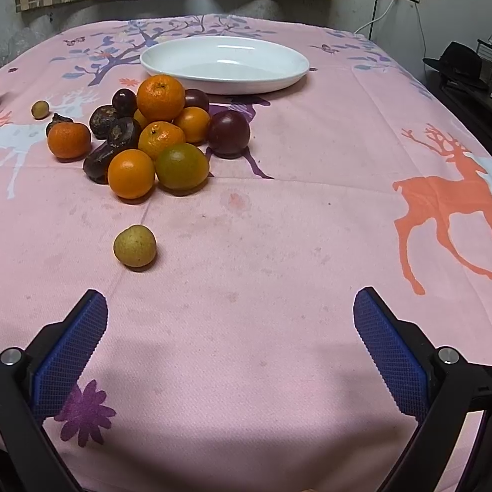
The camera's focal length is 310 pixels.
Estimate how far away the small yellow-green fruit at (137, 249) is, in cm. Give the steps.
Physical size ≈ 2.7 cm
Opposite edges: (122, 231), (150, 265)
Size in pixels = √((150 - 122)² + (265 - 231)²) = 44 px
Distance = focal length · physical size / size in pixels = 310 · 2.7 / 44 = 19.0 cm
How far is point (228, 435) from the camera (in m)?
0.112
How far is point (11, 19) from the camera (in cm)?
105.5
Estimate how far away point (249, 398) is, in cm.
12.7
